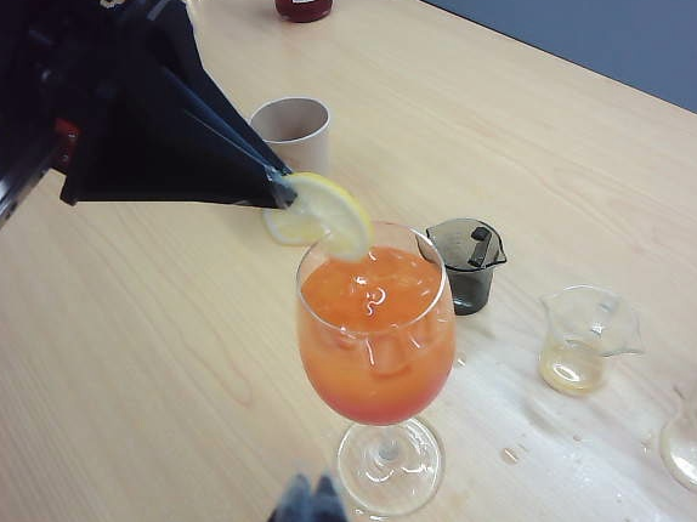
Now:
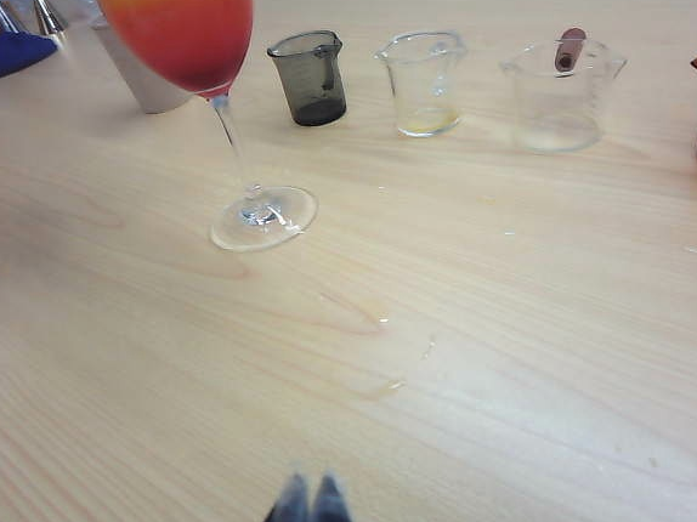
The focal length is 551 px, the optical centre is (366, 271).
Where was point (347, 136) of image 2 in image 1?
[485, 351]
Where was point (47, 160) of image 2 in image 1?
[183, 250]
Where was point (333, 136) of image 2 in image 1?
[470, 343]
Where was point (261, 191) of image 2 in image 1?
hidden
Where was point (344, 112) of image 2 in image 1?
[486, 303]
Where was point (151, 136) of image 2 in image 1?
[286, 255]
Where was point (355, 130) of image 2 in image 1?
[494, 343]
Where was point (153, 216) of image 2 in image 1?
[282, 403]
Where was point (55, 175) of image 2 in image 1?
[190, 282]
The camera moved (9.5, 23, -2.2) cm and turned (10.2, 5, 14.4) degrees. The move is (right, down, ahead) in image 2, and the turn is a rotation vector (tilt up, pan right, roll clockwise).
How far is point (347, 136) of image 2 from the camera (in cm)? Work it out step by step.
Match in image 1: (485, 351)
Lens distortion: small
With the camera's turn undone = (485, 351) rotated by (-10.2, -5, -14.4) degrees = (468, 424)
Shift in y = 424 − 136 = 288 px
Pixels from centre = 424 − 271 = 153 px
Depth = (focal length × move down − pixels from centre × move ahead) / shift = (551 × 23 − 153 × (-2.2)) / 288 = (12673 − (-336.6)) / 288 = 13009.6 / 288 = 45.2 cm
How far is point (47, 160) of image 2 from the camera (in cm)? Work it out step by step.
Match in image 1: (183, 250)
Lens distortion: small
With the camera's turn undone = (183, 250) rotated by (-10.2, -5, -14.4) degrees = (138, 404)
Shift in y = 404 − 160 = 244 px
Pixels from centre = 404 − 271 = 133 px
Depth = (focal length × move down − pixels from centre × move ahead) / shift = (551 × 23 − 133 × (-2.2)) / 244 = (12673 − (-292.6)) / 244 = 12965.6 / 244 = 53.1 cm
